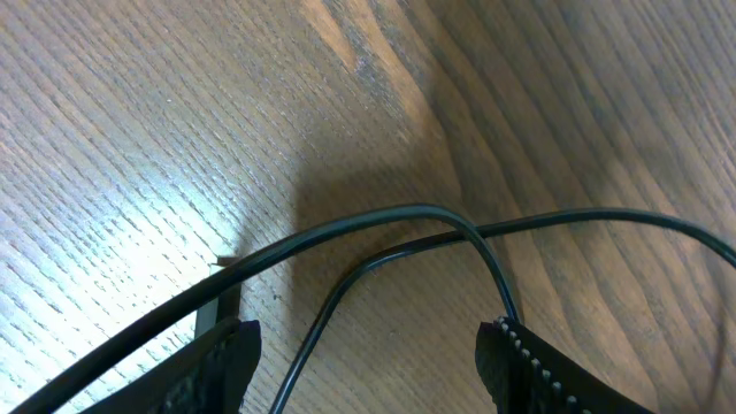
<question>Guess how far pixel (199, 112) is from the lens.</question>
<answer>Roughly 122 millimetres from the viewpoint.</answer>
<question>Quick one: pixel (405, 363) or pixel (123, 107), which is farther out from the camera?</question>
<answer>pixel (405, 363)</answer>
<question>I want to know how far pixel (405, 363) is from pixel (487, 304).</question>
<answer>It comes to 39 millimetres.</answer>
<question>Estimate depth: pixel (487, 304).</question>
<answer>Estimated at 147 millimetres.</answer>
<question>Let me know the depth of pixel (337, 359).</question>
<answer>Depth: 139 millimetres.</answer>
